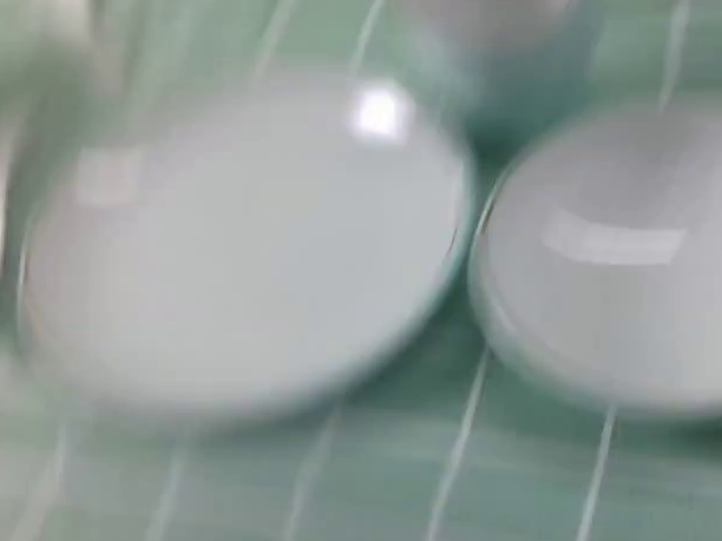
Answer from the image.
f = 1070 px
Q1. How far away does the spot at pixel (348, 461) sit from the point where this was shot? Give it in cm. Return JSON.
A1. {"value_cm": 37}

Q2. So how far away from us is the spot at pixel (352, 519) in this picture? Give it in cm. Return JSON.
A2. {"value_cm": 36}

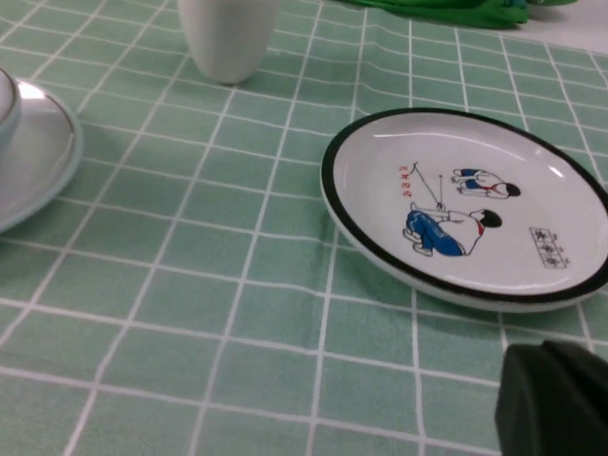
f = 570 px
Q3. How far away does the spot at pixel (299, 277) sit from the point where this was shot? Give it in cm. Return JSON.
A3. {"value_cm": 33}

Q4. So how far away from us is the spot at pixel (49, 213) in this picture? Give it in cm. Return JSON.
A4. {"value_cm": 34}

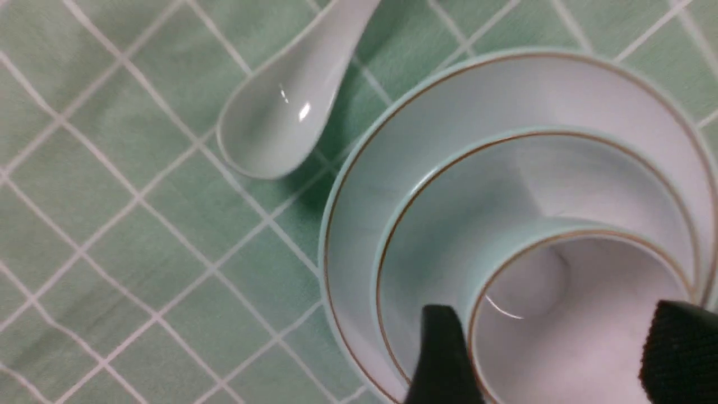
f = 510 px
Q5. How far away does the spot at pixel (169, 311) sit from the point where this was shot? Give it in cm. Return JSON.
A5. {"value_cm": 26}

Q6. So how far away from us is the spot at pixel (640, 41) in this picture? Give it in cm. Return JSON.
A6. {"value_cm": 22}

